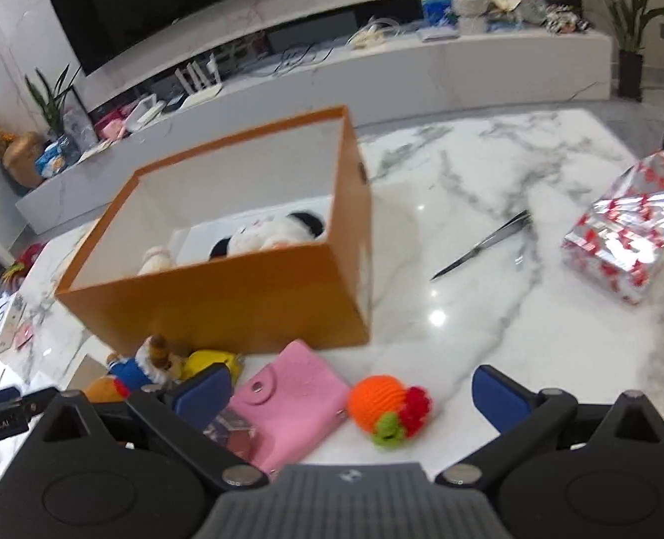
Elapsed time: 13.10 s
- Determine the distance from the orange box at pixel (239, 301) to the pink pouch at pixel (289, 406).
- ~88 mm
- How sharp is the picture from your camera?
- Slightly soft and blurry
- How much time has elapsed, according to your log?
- The elapsed time is 13.10 s.
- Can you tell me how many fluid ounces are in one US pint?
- There are 16 US fluid ounces in one US pint.
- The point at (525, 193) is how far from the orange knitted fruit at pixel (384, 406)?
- ~294 mm
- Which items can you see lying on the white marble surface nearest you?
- Orange box, small toys, pink pouch, tweezers-like tool, shiny packet
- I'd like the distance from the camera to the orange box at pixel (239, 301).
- ~278 mm
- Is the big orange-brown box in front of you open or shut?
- Open at the top
